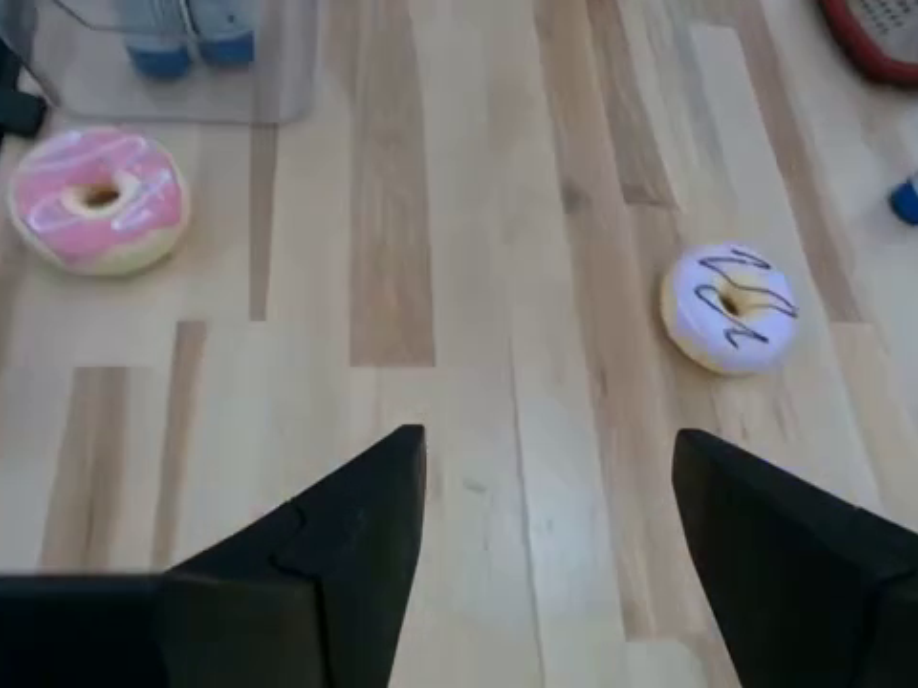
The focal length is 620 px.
Prompt: Which way should the pink donut at pixel (96,190) be pushed to move it toward the nearest side edge of the photo, right or left? Return JSON.
Response: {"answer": "left"}

Prompt: In a mirrored copy of this image, which would be further left, the white donut at pixel (729,302) or the pink donut at pixel (96,190)? Return JSON.
Response: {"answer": "the white donut"}

Prompt: Treated as a south-up map, would the white donut at pixel (729,302) lie to the south of the pink donut at pixel (96,190)? Return JSON.
Response: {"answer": "no"}

